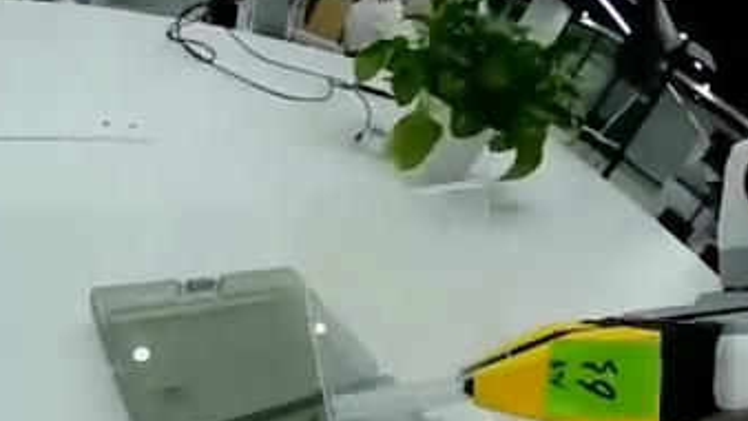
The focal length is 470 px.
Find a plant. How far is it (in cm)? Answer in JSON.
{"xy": [503, 85], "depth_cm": 60.0}
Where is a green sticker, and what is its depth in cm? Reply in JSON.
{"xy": [600, 380], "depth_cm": 10.4}
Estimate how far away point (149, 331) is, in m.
0.24
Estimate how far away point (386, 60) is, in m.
0.63
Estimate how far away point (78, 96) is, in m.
0.43
